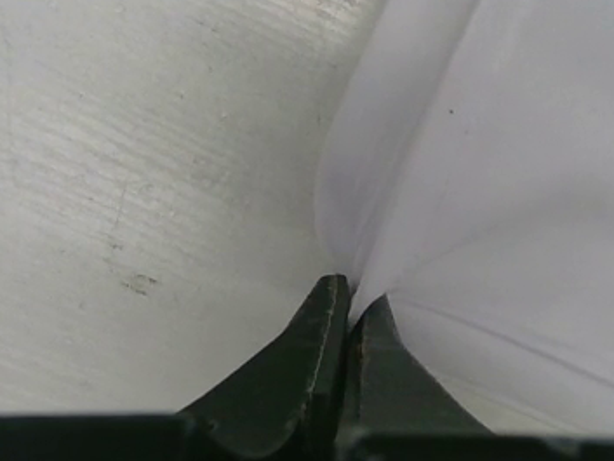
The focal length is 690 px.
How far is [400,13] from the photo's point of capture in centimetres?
17.8

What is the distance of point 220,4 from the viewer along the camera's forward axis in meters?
0.18

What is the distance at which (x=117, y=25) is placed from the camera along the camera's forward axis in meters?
0.18

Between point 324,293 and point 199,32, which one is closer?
point 324,293

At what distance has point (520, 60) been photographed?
0.595 ft

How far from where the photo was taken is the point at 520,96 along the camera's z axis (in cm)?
18.3

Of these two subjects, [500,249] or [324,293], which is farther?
[500,249]

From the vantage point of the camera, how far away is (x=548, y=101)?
0.600ft

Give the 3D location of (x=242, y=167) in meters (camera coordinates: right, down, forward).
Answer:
(-0.017, -0.017, 0.188)

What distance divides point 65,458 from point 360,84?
15.9 cm

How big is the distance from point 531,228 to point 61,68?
133 mm

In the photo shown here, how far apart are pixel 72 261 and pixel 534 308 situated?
133 millimetres

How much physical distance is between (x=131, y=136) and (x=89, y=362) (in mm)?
67

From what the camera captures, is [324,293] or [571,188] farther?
[571,188]

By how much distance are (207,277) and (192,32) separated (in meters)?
0.07

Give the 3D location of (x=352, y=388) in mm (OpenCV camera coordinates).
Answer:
(6, 21, 89)

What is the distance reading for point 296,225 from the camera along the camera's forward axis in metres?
0.19

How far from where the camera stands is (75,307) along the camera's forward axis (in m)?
0.20

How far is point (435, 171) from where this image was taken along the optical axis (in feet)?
0.62

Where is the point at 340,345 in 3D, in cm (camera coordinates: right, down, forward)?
(0.5, 1.8, 10.6)

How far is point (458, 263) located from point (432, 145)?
35 mm
